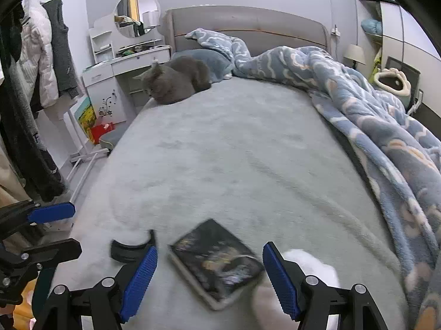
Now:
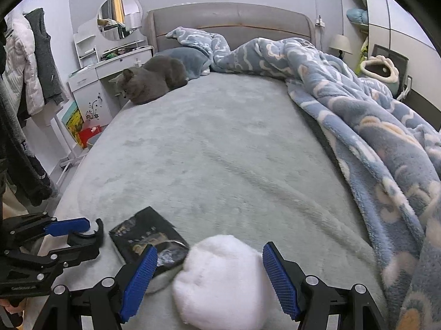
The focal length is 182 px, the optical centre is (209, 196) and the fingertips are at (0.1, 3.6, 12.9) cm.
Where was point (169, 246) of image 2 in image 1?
[244, 261]
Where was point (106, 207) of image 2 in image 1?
[153, 215]
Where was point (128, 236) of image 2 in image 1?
[193, 250]
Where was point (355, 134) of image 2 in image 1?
[384, 155]
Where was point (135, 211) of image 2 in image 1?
[192, 222]
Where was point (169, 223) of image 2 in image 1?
[236, 237]
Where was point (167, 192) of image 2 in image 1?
[221, 201]
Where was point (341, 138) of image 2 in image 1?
[372, 158]
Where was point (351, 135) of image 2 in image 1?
[381, 156]
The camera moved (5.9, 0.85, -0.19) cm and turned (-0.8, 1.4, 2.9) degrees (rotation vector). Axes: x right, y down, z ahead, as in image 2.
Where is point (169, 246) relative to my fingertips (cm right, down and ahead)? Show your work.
Match in image 1: (244, 261)
Lens distortion: small
With the camera's turn undone = (244, 261) rotated by (0.8, -1.4, -2.9) degrees = (242, 256)
Disparity in x = 242 - 169 = 73 px
Pixels from centre = 242 - 209 = 33 px
Depth = (focal length × move right - pixels from centre × move ahead) / disparity = (182 × 5.9 - 33 × (-0.19)) / 73 = (1073.8 - (-6.27)) / 73 = 1080.07 / 73 = 14.8 cm
Right of the camera ≈ -3.4 cm
Down from the camera ≈ 4.2 cm
From the fingertips = (right, down, depth) - fingertips = (-3.4, 4.2, 14.8) - (0.1, 3.6, 12.9) = (-3.5, 0.6, 1.9) cm
Between the fingers? no
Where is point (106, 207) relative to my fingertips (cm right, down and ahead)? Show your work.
Match in image 1: (153, 215)
Lens distortion: too large to triangulate
Depth by eye ≈ 20.5 cm
Right of the camera ≈ -13.1 cm
Down from the camera ≈ 1.4 cm
From the fingertips = (right, down, depth) - fingertips = (-13.1, 1.4, 20.5) - (0.1, 3.6, 12.9) = (-13.2, -2.2, 7.6) cm
Between the fingers? no
